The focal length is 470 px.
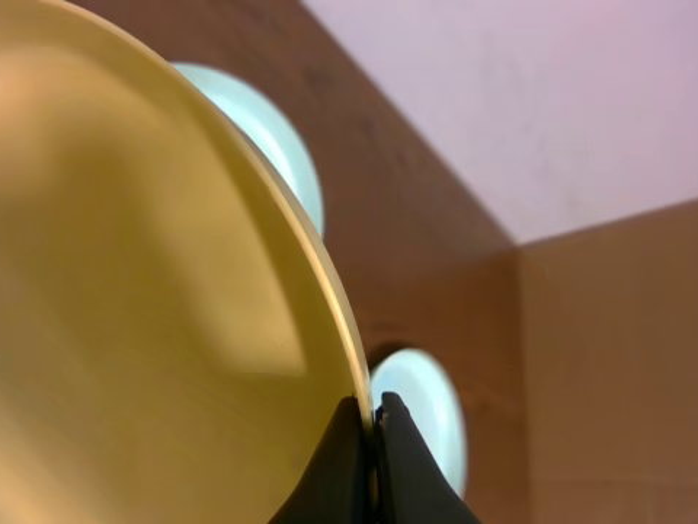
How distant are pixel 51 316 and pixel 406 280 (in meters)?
0.462

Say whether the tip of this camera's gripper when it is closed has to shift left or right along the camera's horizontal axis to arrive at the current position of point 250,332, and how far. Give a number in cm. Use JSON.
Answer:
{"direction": "left", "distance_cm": 2.3}

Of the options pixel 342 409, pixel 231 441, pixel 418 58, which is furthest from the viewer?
pixel 418 58

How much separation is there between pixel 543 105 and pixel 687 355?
15.73 inches

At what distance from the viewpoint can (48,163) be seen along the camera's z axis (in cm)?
11.3

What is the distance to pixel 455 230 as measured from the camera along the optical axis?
0.698 meters

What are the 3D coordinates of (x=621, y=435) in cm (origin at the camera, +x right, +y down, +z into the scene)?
(38.0, 24.2, 64.6)

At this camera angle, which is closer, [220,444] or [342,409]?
[342,409]

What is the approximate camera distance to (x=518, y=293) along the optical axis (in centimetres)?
84.3

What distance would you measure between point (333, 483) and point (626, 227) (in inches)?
34.15

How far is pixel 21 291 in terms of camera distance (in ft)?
0.405

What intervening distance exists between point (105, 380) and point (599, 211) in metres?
0.842

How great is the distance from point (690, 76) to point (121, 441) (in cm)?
70.5

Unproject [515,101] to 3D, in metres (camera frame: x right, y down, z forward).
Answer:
(0.222, -0.214, 0.619)

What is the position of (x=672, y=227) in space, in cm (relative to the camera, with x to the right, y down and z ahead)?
(51.6, -5.5, 73.6)

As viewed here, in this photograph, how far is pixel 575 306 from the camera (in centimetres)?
77.5

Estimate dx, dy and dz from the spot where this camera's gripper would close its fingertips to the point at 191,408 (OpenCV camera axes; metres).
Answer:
(-0.039, 0.000, 0.018)

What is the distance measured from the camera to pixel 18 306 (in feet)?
0.407

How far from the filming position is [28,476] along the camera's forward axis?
12.7 centimetres

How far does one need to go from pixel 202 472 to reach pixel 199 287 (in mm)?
45

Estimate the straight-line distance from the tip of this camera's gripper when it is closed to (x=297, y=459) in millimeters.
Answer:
20

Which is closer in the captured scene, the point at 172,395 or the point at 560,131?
the point at 172,395

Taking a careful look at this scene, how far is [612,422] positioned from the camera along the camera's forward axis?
0.659 m

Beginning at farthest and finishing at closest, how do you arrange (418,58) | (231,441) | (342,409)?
1. (418,58)
2. (231,441)
3. (342,409)

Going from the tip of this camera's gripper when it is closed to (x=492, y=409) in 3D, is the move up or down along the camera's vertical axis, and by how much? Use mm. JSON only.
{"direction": "down", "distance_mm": 171}

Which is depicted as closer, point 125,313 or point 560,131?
point 125,313

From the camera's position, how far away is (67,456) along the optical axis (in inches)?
4.90
